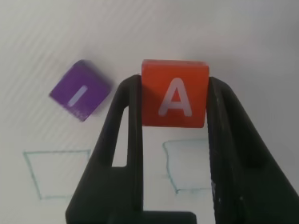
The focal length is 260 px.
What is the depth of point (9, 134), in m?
0.199
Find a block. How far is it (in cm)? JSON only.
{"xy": [174, 94], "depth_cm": 11.7}
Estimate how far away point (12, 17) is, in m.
0.171
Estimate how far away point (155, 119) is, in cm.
12.1
